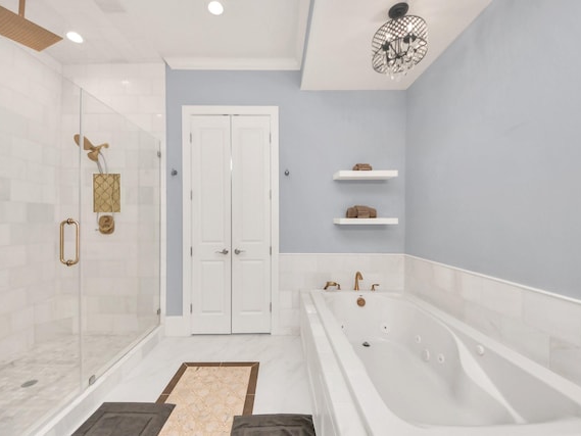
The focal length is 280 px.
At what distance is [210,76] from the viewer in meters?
2.74

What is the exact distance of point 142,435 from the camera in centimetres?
147

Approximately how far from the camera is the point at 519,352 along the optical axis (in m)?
1.44

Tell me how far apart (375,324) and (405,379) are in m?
0.68

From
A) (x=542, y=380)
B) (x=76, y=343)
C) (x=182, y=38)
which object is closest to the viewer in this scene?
(x=542, y=380)

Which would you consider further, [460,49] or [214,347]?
[214,347]

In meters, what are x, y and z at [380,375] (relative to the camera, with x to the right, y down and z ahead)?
(0.59, 1.04, 1.86)

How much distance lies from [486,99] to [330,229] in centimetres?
159

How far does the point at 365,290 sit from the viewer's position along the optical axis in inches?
109

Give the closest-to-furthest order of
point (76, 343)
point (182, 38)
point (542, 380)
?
point (542, 380), point (76, 343), point (182, 38)

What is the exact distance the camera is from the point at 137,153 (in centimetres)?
245

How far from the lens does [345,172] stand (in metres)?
2.58

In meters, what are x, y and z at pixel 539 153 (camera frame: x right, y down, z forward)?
(1.17, -0.30, 1.34)

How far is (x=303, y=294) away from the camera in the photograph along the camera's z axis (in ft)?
8.59

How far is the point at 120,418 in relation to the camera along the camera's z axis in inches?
62.6

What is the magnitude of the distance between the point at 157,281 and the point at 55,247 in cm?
98

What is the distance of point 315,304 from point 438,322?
2.87 ft

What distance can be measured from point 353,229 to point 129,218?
82.3 inches

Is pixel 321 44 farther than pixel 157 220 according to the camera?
No

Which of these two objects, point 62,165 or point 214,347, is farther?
point 214,347

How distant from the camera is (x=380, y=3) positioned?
1639 millimetres

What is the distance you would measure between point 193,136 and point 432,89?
2.16m

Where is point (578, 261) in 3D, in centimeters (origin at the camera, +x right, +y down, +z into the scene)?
(117, 18, 117)
